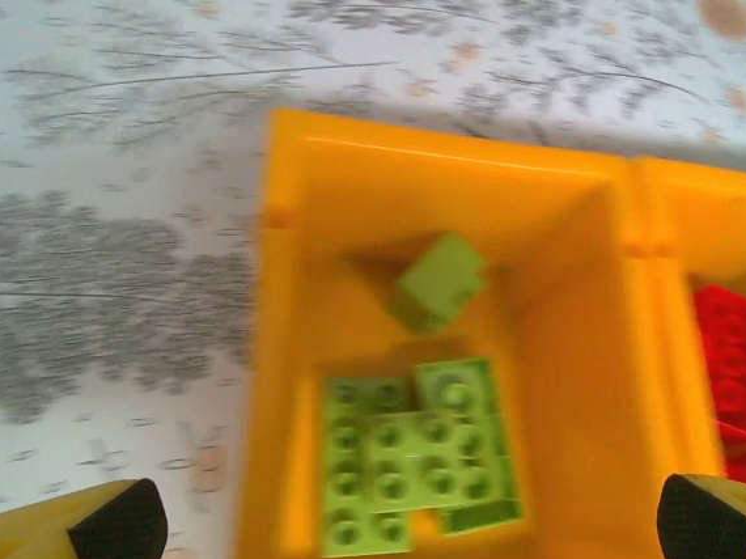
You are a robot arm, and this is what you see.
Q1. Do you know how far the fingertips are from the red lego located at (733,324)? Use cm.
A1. 20.5

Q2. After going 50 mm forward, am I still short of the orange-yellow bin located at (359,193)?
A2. yes

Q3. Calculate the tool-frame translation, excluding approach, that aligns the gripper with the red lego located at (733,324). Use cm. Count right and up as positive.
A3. (15.0, -3.2)

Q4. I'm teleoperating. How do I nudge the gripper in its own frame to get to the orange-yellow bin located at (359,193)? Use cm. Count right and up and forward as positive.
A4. (-1.6, 3.4, 10.0)

